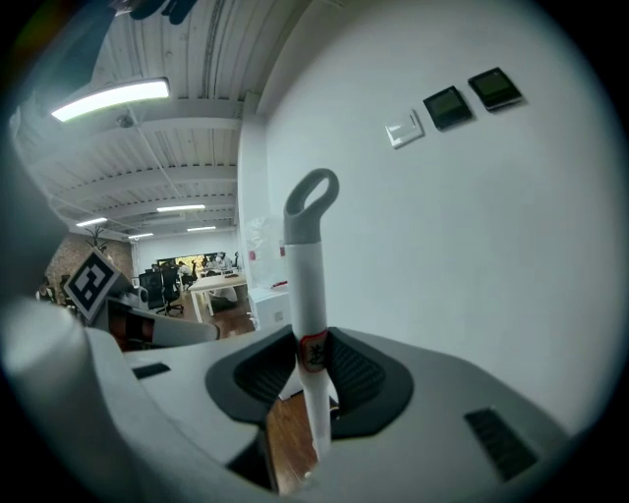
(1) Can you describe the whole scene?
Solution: A gripper with black ribbed pads holds a white object with a grey looped end in front of a plain pale wall. To the left, the room opens into a workspace with desks, chairs and a wooden floor. Bright strip lights hang below a white beamed ceiling.
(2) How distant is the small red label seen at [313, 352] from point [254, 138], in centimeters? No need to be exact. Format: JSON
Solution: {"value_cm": 180}
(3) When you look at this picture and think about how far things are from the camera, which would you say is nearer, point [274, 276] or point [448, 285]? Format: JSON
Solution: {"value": "point [448, 285]"}
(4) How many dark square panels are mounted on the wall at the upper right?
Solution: There are two.
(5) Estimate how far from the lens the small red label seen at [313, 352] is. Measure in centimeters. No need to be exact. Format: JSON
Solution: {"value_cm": 9}
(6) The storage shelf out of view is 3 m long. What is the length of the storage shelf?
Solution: 3 m.
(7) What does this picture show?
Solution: A fisheye view of an office-like room, with a gripper holding a white, tapered object that has a grey loop at its top.
